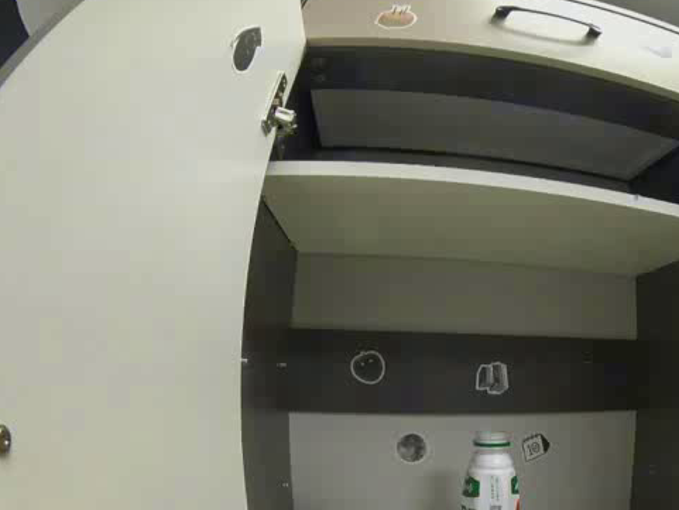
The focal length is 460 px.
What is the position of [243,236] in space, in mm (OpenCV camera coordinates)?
(-70, -17, 327)

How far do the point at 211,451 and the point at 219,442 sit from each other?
0.013m

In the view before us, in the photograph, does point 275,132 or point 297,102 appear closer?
point 275,132

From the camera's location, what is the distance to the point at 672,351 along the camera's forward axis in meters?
0.442

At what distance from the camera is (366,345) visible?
1.850 ft

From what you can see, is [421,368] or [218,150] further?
[421,368]

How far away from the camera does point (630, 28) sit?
0.401 metres

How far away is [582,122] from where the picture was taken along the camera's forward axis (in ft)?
1.567

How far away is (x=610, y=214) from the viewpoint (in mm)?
373

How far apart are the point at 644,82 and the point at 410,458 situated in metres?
0.580

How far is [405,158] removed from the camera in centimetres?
64.2

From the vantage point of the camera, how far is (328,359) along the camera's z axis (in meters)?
0.562

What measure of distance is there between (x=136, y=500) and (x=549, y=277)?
0.572 meters

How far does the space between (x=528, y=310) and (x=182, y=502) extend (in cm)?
50.2

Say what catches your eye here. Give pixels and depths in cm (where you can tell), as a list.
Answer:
- small sticker (394, 16)
- white shelf board (491, 214): 42.1 cm
- dark band (449, 370)
- dark bar handle (547, 19): 40.7 cm

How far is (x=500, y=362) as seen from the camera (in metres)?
0.540

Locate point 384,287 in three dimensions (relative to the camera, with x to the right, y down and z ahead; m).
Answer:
(0.059, 0.048, 0.589)

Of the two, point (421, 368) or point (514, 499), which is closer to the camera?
point (514, 499)
